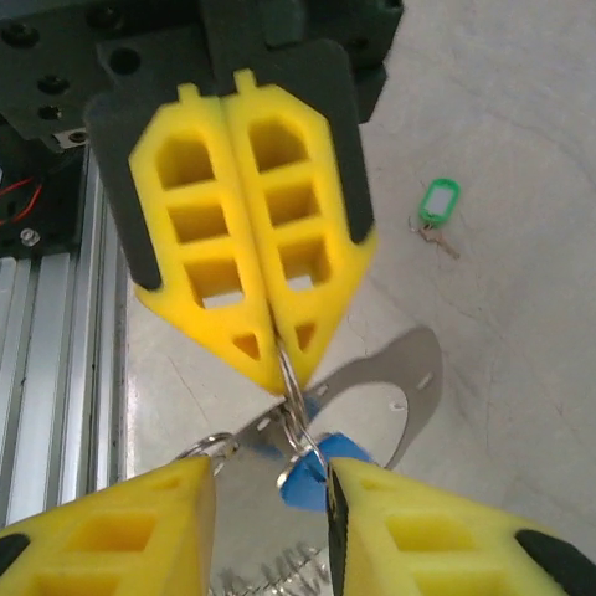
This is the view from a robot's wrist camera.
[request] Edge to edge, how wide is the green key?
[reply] 22 millimeters.
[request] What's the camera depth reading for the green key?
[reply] 357 millimeters.
